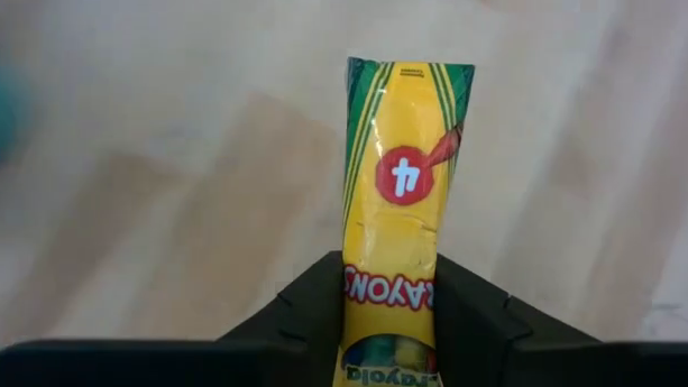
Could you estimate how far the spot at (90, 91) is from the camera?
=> 15.5 cm
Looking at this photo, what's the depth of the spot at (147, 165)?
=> 15.5 cm
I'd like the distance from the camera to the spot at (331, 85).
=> 16.5 cm
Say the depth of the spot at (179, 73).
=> 15.9 cm
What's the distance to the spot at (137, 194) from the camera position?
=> 15.4 cm
